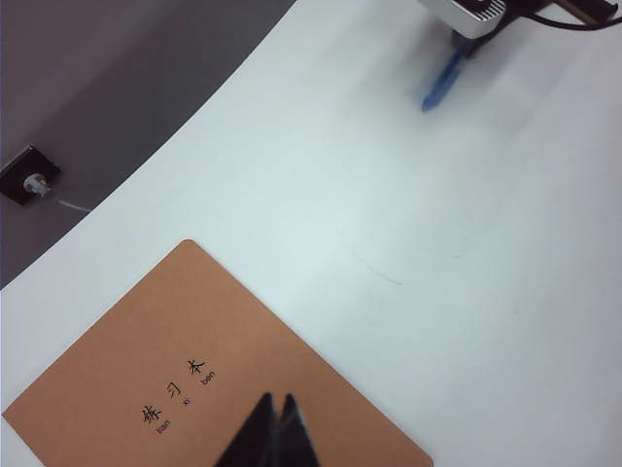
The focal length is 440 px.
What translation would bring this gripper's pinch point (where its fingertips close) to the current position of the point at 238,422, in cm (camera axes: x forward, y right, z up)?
(21.5, -4.7, -9.4)

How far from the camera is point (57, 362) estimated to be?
323mm

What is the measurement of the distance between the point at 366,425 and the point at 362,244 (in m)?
0.14

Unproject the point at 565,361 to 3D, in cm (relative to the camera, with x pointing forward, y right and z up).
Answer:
(32.9, 18.2, -9.4)

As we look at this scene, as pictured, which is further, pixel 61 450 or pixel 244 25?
pixel 244 25

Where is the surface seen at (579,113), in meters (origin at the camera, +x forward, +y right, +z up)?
(0.400, 0.235, 0.109)

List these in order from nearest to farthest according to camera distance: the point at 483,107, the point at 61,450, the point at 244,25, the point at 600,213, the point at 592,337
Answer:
1. the point at 61,450
2. the point at 592,337
3. the point at 600,213
4. the point at 483,107
5. the point at 244,25

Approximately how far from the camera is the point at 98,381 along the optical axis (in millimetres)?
319

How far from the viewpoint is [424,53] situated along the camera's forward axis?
42.2 cm

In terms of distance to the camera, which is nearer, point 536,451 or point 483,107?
point 536,451

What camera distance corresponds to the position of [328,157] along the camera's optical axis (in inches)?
15.19

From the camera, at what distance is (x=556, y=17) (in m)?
0.43

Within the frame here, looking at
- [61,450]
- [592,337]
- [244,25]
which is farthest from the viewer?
[244,25]

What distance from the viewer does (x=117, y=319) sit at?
0.33 metres

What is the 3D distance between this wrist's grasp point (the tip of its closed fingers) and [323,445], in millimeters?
237

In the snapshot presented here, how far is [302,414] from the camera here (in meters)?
0.31

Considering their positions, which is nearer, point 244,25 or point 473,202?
point 473,202

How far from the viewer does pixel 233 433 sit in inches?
12.11

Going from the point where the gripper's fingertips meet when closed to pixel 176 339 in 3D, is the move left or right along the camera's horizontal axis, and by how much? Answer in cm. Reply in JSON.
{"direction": "left", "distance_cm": 9.7}

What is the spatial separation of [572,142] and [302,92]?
0.24 m

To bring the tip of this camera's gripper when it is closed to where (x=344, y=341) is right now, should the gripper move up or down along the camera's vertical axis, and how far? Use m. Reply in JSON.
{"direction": "down", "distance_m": 0.042}

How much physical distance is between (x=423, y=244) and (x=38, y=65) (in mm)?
597

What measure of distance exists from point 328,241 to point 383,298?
0.206ft

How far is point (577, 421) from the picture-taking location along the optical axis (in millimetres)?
315

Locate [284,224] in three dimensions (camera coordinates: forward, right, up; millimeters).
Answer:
(365, -29, 9)

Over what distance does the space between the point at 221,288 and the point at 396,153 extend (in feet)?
0.62
